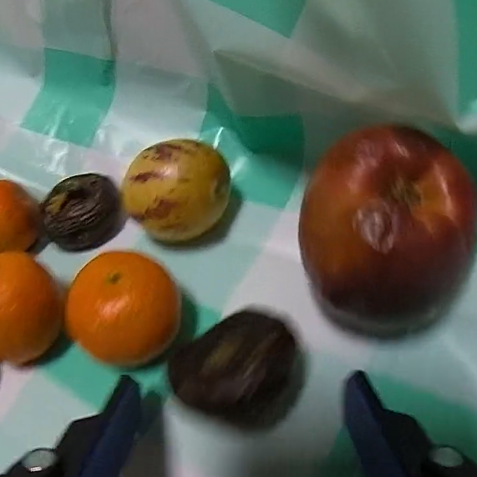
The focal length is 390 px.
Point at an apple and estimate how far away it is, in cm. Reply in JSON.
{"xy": [388, 220], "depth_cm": 10.1}
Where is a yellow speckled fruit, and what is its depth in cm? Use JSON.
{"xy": [176, 188], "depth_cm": 14.6}
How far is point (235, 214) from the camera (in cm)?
17.9
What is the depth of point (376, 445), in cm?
8.5
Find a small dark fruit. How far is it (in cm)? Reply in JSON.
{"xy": [81, 211], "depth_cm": 16.7}
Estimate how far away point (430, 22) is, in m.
0.073
